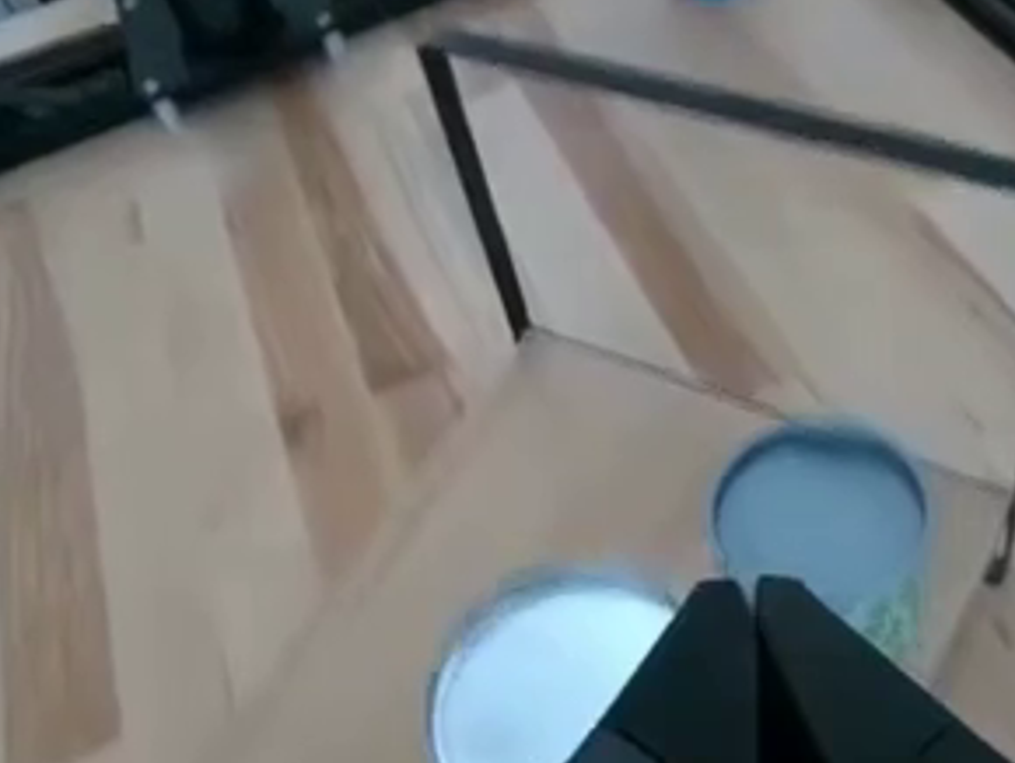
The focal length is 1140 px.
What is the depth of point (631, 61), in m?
0.64
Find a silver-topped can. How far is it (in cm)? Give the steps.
Position in the image: (824, 491)
Opposite edges: (727, 472), (927, 565)
Apparent size = √((927 - 727)² + (565 - 472)²) = 221 px
Real size ≈ 6.3 cm
Distance = focal length × real size / apparent size = 1140 × 6.3 / 221 = 32.5 cm
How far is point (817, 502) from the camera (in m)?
0.33
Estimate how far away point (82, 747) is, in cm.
43.1
